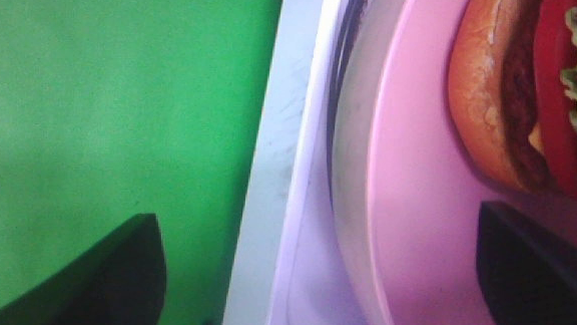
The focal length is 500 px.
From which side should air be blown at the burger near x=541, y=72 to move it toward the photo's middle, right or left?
right

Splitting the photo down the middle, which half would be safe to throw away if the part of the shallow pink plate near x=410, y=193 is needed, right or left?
left

